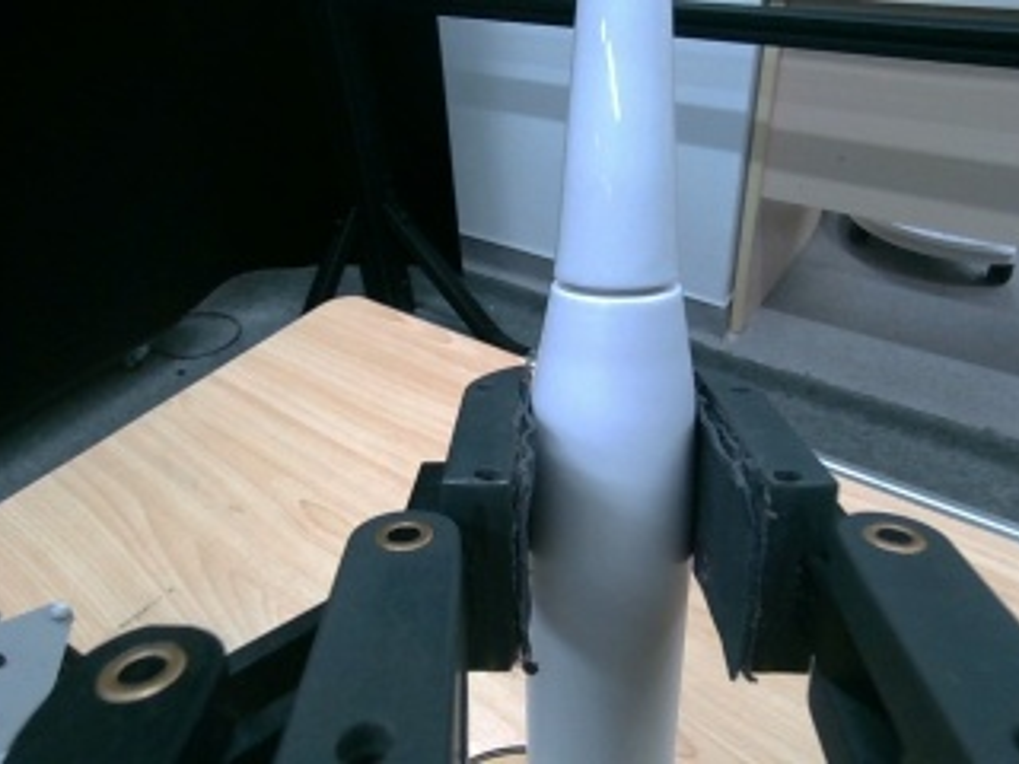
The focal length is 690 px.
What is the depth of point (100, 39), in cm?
114.1
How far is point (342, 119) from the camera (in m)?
1.309
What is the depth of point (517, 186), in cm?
162.0
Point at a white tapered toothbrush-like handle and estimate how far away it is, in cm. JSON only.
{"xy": [616, 364], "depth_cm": 8.4}
